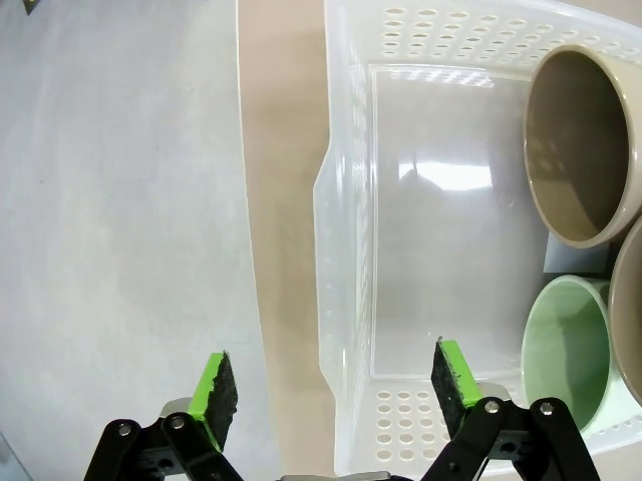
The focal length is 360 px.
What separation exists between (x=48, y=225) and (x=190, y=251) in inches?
17.49

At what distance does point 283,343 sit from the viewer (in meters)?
0.218

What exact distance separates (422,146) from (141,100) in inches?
29.51

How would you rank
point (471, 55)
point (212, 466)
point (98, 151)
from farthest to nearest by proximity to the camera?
1. point (98, 151)
2. point (471, 55)
3. point (212, 466)

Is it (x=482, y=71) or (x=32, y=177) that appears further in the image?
(x=32, y=177)

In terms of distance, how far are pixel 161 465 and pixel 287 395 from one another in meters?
0.144

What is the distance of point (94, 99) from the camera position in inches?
28.74

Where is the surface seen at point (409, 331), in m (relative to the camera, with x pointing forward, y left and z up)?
(0.221, -0.061, -0.052)

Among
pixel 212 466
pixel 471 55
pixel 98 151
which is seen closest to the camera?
pixel 212 466

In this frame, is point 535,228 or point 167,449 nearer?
point 167,449

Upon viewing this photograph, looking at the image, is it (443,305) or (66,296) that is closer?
(443,305)

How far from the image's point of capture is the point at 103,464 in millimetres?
74

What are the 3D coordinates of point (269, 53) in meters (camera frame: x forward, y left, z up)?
(0.178, 0.024, 0.106)

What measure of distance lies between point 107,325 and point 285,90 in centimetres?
91.1

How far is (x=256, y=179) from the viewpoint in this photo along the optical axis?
0.643ft

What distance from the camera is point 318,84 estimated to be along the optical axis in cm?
18.1

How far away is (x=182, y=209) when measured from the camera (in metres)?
0.775

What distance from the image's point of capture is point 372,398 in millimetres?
229

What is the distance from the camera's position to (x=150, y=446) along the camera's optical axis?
0.287 feet

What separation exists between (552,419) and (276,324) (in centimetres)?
16.2

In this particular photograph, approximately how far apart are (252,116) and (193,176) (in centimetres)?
61.9

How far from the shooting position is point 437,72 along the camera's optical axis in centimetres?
18.7

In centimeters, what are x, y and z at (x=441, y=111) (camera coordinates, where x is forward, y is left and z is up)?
(19.0, -7.4, 7.9)
